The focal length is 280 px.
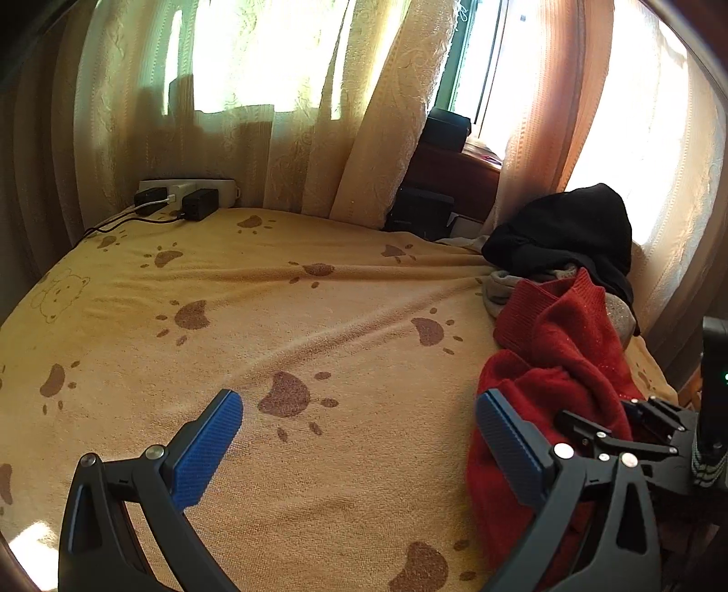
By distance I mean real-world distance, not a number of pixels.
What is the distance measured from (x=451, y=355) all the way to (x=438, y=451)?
10.8 cm

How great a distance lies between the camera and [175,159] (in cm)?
39.8

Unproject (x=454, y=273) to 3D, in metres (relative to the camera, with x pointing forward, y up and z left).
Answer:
(0.388, 0.055, -0.139)

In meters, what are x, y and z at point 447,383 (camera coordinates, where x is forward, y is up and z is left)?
(0.242, -0.066, -0.081)

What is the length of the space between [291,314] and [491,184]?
383mm

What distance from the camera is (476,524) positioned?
0.471 ft

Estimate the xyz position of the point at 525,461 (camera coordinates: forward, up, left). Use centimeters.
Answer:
(6.4, -4.5, -5.0)

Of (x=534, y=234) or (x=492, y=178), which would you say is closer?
(x=534, y=234)

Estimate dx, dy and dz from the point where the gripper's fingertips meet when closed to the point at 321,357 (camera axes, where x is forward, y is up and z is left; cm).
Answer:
(11.1, -0.6, 3.2)

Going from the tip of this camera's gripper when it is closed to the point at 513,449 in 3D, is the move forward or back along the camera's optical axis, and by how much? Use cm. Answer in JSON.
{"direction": "back", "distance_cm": 5.8}

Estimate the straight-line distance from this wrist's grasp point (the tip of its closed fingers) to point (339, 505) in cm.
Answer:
9.2

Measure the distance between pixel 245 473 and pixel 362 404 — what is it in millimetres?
104

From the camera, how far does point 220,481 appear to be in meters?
0.144

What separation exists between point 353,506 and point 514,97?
0.543 metres

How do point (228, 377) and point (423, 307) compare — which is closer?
point (228, 377)

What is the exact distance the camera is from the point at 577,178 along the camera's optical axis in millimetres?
345

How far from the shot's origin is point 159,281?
10.81 inches

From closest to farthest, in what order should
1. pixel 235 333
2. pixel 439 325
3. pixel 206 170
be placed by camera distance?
pixel 235 333, pixel 439 325, pixel 206 170

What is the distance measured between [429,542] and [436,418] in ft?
0.340

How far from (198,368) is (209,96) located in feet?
1.440

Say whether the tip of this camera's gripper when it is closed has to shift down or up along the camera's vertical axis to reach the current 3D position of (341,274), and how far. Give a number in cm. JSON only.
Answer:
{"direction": "up", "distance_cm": 7.8}

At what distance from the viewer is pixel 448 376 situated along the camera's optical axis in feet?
0.818

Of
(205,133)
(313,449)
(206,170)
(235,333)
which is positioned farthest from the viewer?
(206,170)

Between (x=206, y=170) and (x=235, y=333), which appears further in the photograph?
(x=206, y=170)

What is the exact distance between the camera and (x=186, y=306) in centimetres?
25.5

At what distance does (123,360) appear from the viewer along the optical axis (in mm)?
188

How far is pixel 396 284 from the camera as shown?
34.7 cm
